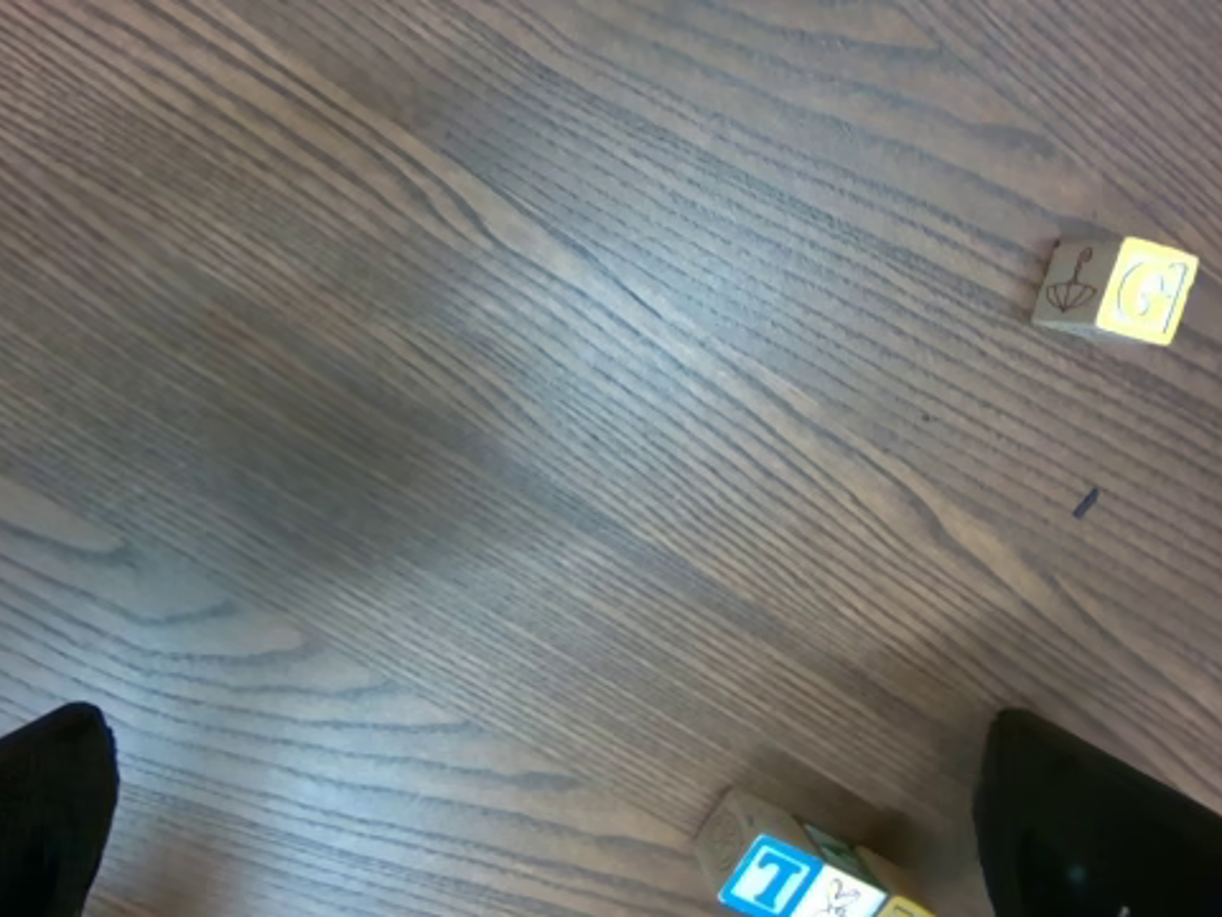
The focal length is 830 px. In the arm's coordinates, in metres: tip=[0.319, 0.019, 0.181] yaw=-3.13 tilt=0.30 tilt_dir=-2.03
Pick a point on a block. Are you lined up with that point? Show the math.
Block: at (1111, 296)
Where the gripper would land: (455, 455)
Offset right in the picture ≈ 0.216 m
Offset up in the picture ≈ 0.056 m
Picture right, in the arm's axes = (cos(yaw), sin(yaw)) = (cos(-3.13), sin(-3.13)) = (-1.000, -0.012)
Picture up, in the arm's axes = (-sin(yaw), cos(yaw)) = (0.012, -1.000)
Move = offset right × picture right + offset up × picture up = 0.216 × (-1.000, -0.012) + 0.056 × (0.012, -1.000) = (-0.215, -0.059) m
New position = tip + move = (0.319, 0.019) + (-0.215, -0.059) = (0.104, -0.040) m
Length of the move = √((-0.215)² + (-0.059)²) = 0.223 m
Lined up (within 0.02 m)? 0.223 ≥ 0.02, so no
